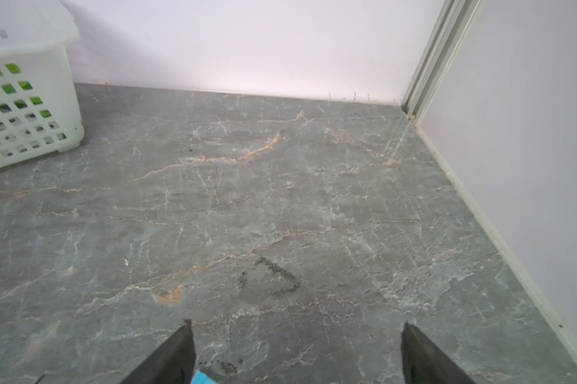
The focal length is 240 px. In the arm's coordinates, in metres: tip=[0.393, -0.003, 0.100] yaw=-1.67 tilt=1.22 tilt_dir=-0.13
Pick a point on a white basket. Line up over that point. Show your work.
White basket: pixel (15, 111)
Spot straight below the gripper: (283, 379)
Gap right in the image ≈ -0.234 m
Gap up in the image ≈ 0.164 m
Image right, in the arm's axes = (cos(yaw), sin(yaw)) = (cos(-1.67), sin(-1.67)) = (-0.099, -0.995)
Image up, in the arm's axes = (-sin(yaw), cos(yaw)) = (0.995, -0.099)
Move = gap right × image right + gap up × image up = -0.234 × (-0.099, -0.995) + 0.164 × (0.995, -0.099) = (0.186, 0.217) m
Goal = tip + move = (0.393, -0.003) + (0.186, 0.217) = (0.579, 0.214) m
Distance to move = √(0.186² + 0.217²) = 0.286 m
Lined up before moving (within 0.02 m)? 0.286 ≥ 0.02, so no
